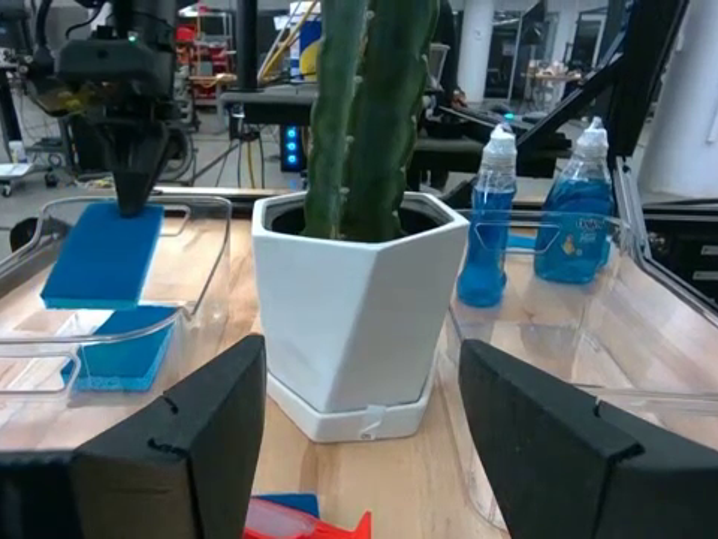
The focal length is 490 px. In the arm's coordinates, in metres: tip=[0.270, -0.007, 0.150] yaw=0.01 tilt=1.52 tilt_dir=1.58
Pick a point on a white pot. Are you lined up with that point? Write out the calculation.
White pot: at (355, 297)
Going straight down, the gripper lands: below the image
Gap right in the image ≈ 0.009 m
Gap up in the image ≈ 0.154 m
Image right, in the arm's axes = (cos(yaw), sin(yaw)) = (cos(0.01), sin(0.01)) = (1.000, 0.010)
Image up, in the arm's axes = (-sin(yaw), cos(yaw)) = (-0.010, 1.000)
Move = gap right × image right + gap up × image up = 0.009 × (1.000, 0.010) + 0.154 × (-0.010, 1.000) = (0.007, 0.154) m
Goal = tip + move = (0.270, -0.007) + (0.007, 0.154) = (0.277, 0.147) m
Distance to move = √(0.007² + 0.154²) = 0.154 m
Lined up (within 0.02 m)? 0.154 ≥ 0.02, so no
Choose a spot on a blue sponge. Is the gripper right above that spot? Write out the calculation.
Blue sponge: at (99, 271)
Going straight down, the gripper lands: below the image
Gap right in the image ≈ -0.169 m
Gap up in the image ≈ 0.222 m
Image right, in the arm's axes = (cos(yaw), sin(yaw)) = (cos(0.01), sin(0.01)) = (1.000, 0.010)
Image up, in the arm's axes = (-sin(yaw), cos(yaw)) = (-0.010, 1.000)
Move = gap right × image right + gap up × image up = -0.169 × (1.000, 0.010) + 0.222 × (-0.010, 1.000) = (-0.171, 0.220) m
Goal = tip + move = (0.270, -0.007) + (-0.171, 0.220) = (0.099, 0.213) m
Distance to move = √((-0.171)² + 0.220²) = 0.279 m
Lined up (within 0.02 m)? 0.279 ≥ 0.02, so no
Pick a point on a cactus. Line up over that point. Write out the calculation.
Cactus: at (368, 105)
Going straight down, the gripper lands: below the image
Gap right in the image ≈ 0.013 m
Gap up in the image ≈ 0.179 m
Image right, in the arm's axes = (cos(yaw), sin(yaw)) = (cos(0.01), sin(0.01)) = (1.000, 0.010)
Image up, in the arm's axes = (-sin(yaw), cos(yaw)) = (-0.010, 1.000)
Move = gap right × image right + gap up × image up = 0.013 × (1.000, 0.010) + 0.179 × (-0.010, 1.000) = (0.011, 0.179) m
Goal = tip + move = (0.270, -0.007) + (0.011, 0.179) = (0.281, 0.172) m
Distance to move = √(0.011² + 0.179²) = 0.179 m
Lined up to begin with (within 0.02 m)? 0.179 ≥ 0.02, so no
